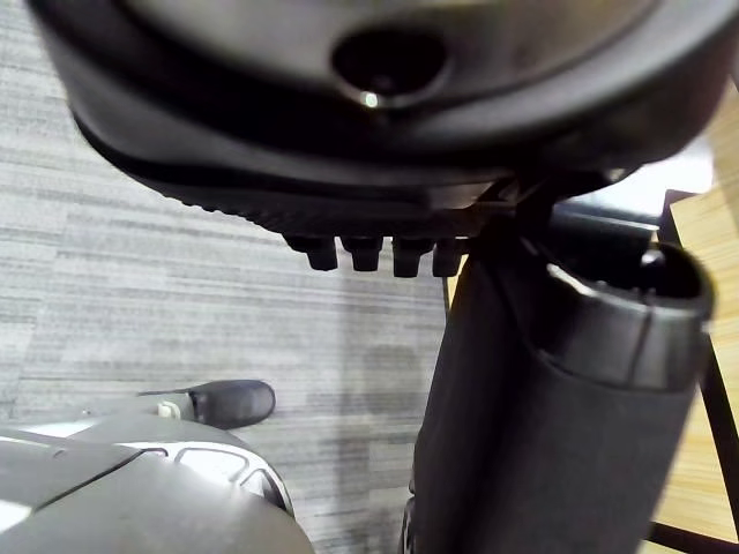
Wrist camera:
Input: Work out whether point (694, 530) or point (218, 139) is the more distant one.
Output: point (694, 530)
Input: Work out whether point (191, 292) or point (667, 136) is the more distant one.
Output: point (191, 292)
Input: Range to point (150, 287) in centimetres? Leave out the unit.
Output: 52.9
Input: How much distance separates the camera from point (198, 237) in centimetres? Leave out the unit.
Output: 56.4
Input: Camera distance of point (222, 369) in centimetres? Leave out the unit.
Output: 53.5
